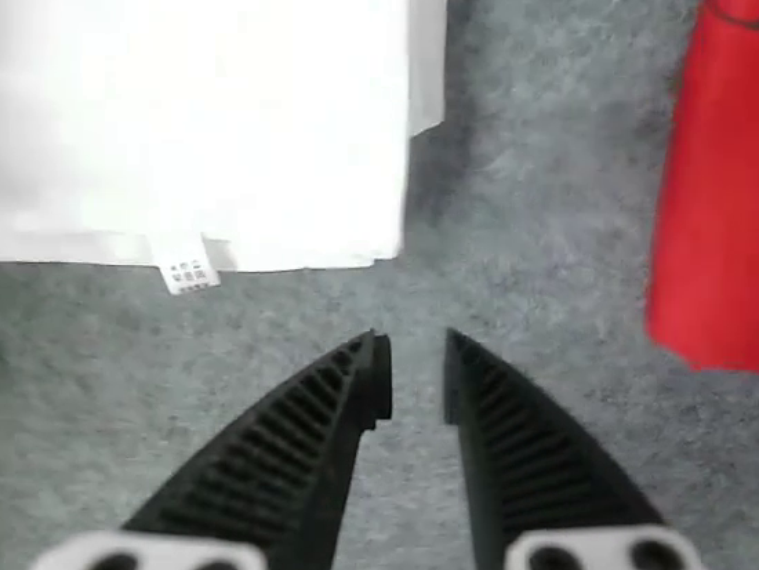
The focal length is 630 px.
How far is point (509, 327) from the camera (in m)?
0.200
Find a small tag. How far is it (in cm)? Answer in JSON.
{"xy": [182, 261], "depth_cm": 18.9}
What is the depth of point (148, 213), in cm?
18.3
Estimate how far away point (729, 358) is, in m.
0.171
